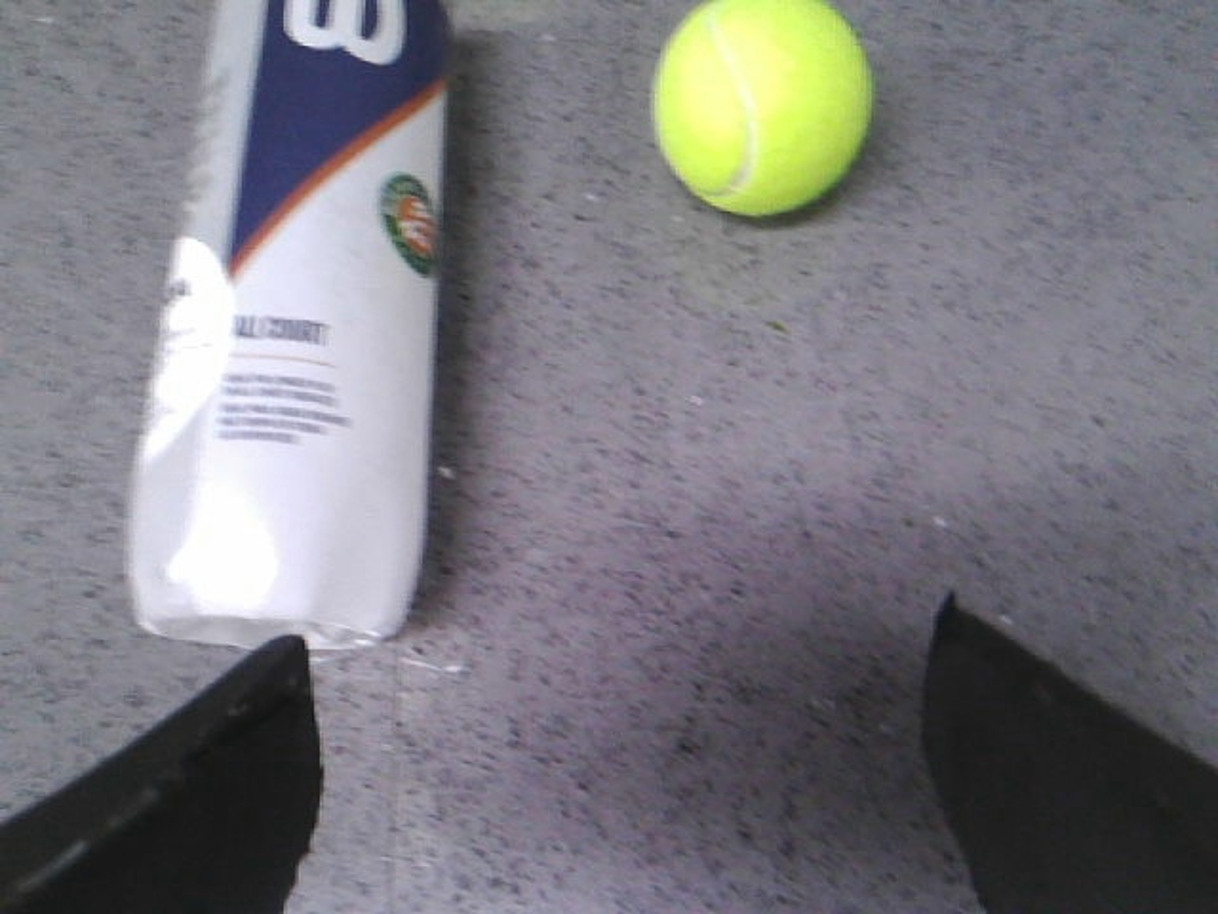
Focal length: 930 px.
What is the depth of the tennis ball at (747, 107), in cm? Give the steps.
Physical span ≈ 6.7 cm
Opposite edges: (653, 107), (870, 107)
Span in the image = 870 - 653 = 217 px
Depth = focal length * physical span / span in the image = 930 * 6.7 / 217 = 28.7 cm
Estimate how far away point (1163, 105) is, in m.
0.326
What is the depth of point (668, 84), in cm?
29.1
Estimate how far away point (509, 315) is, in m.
0.316
